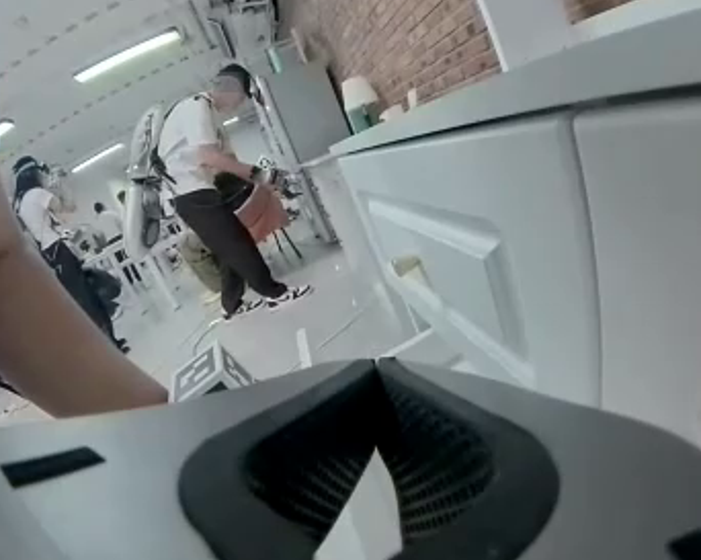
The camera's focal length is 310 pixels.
What distance separates the spot at (531, 50) from the camera in centimetres? No need to be exact.
Answer:
42
What distance separates the spot at (310, 267) from the camera in centimetres? No need to be exact.
Answer:
246
what is distance of the spot at (595, 216) to the camera
In centimetres, please. No need to be exact.
Answer:
8
